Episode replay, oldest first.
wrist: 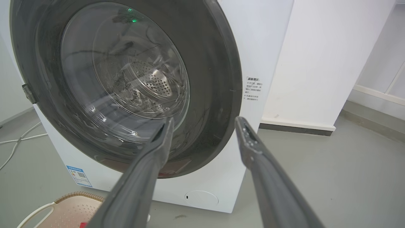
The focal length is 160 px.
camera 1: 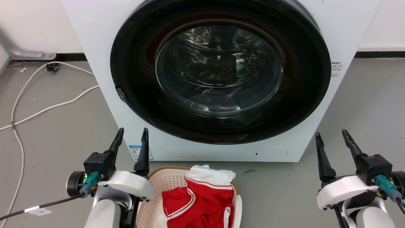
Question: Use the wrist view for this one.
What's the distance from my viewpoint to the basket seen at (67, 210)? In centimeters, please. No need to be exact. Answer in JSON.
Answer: {"result_cm": 46}

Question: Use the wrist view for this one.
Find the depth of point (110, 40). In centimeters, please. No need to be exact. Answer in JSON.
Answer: {"result_cm": 34}

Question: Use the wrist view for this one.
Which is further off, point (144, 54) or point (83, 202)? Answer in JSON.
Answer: {"result": "point (83, 202)"}

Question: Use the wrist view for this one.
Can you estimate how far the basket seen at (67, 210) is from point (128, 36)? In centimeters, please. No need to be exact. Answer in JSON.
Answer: {"result_cm": 54}

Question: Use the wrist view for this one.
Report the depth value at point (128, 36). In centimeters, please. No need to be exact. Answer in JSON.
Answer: {"result_cm": 33}

